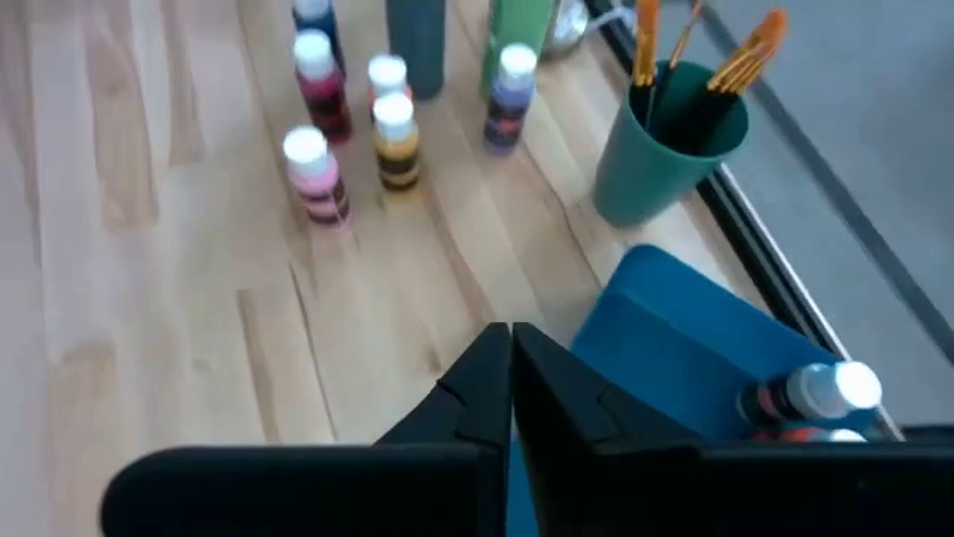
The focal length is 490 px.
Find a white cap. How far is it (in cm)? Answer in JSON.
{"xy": [313, 45], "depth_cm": 34.4}
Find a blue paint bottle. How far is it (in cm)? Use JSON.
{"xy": [515, 87], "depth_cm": 36.4}
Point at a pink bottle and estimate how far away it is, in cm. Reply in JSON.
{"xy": [313, 164], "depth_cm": 31.2}
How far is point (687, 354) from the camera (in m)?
0.381
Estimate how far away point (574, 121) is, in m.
0.462
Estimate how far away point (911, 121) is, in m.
1.654
